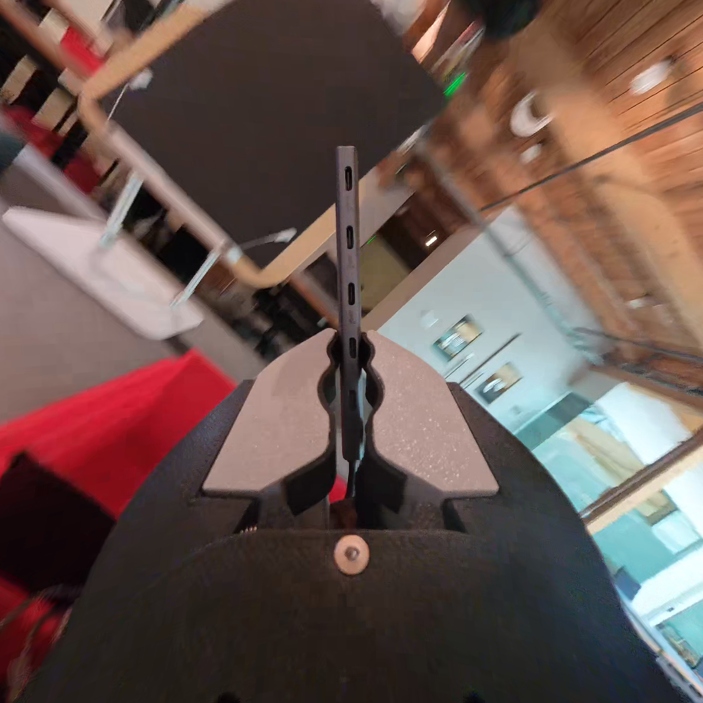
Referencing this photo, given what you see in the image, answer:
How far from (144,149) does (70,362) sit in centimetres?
28.8

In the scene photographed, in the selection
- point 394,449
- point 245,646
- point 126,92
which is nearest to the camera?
point 245,646

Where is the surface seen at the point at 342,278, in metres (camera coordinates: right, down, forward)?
(-0.003, -0.029, 0.116)

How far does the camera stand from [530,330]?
15.873 ft

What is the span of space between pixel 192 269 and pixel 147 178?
1.817 m

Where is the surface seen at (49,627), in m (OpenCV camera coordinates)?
(-0.149, 0.136, 0.146)

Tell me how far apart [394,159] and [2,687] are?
19.080 ft

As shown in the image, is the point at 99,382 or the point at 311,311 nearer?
the point at 99,382

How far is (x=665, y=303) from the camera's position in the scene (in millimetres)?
3446

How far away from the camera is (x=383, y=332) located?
4814 mm

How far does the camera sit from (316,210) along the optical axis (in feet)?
1.418

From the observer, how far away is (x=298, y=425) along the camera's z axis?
79 mm

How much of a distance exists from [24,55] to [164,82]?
2.059m

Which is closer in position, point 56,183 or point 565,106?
point 56,183

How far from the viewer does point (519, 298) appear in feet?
15.444

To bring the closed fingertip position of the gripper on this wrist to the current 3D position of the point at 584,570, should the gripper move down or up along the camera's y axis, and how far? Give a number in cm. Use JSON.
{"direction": "down", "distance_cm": 4.6}

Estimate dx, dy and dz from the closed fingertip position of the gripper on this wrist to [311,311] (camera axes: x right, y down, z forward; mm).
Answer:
(-235, -230, 1589)

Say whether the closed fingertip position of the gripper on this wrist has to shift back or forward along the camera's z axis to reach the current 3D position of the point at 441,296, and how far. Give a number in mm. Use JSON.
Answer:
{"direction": "forward", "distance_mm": 4573}

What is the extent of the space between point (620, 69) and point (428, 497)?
11.731ft

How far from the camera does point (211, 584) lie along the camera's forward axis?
0.046 m

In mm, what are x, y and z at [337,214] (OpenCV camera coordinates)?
(-5, -51, 110)

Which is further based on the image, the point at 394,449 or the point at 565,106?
the point at 565,106

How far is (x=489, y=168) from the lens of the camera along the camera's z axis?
145.04 inches

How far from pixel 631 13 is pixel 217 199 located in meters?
3.202

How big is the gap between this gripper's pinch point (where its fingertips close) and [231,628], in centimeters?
11.4

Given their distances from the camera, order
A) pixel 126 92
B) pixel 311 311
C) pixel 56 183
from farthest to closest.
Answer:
1. pixel 311 311
2. pixel 56 183
3. pixel 126 92

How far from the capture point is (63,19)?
164.9 centimetres
